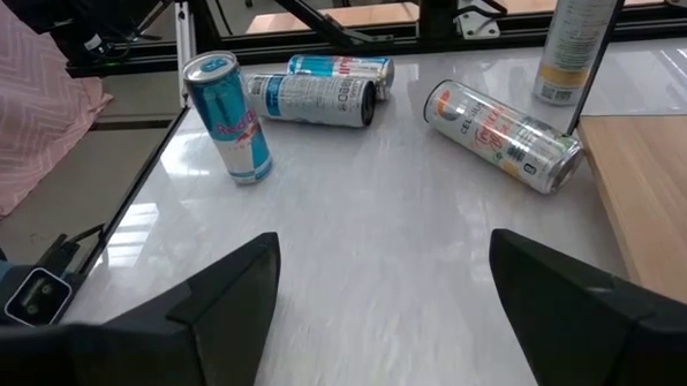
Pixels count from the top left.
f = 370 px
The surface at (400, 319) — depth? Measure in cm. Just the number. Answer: 29.9
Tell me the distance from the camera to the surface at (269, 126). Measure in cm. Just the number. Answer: 49.1
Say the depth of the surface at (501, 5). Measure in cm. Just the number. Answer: 60.6
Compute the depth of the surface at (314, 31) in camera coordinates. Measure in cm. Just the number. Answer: 59.7
